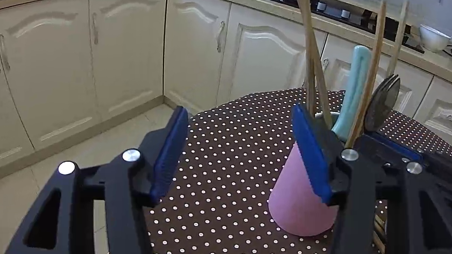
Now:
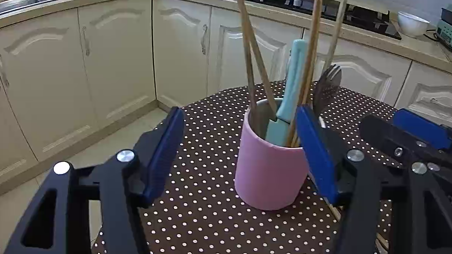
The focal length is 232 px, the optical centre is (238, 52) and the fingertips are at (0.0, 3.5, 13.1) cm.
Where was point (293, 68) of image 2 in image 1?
[354, 80]
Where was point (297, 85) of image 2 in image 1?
[356, 99]
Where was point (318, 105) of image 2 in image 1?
[377, 121]
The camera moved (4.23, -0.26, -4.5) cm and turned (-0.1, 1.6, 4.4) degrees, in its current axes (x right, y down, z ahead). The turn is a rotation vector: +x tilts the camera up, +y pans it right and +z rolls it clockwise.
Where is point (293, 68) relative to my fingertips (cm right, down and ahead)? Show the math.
In image 1: (354, 80)
Lens distortion: too large to triangulate
Estimated depth: about 22.1 cm
Right of the camera = (x - centre x) * depth / focal length = (293 - 238) * 22.1 / 232 = 5.2 cm
Down from the camera = (y - centre y) * depth / focal length = (68 - 52) * 22.1 / 232 = 1.5 cm
Offset = (right, down, depth) - fingertips = (5.2, 1.5, 22.1) - (0.0, 3.5, 13.1) = (5.2, -2.0, 9.0) cm
Between the fingers? no
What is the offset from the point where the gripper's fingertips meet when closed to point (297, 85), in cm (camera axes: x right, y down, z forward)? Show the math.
In image 1: (356, 99)
Lens distortion: too large to triangulate
Estimated depth: about 21.4 cm
Right of the camera: about 5.6 cm
Down from the camera: about 3.2 cm
Offset = (right, down, depth) - fingertips = (5.6, 3.2, 21.4) - (0.0, 3.5, 13.1) = (5.6, -0.3, 8.3) cm
Between the fingers? no
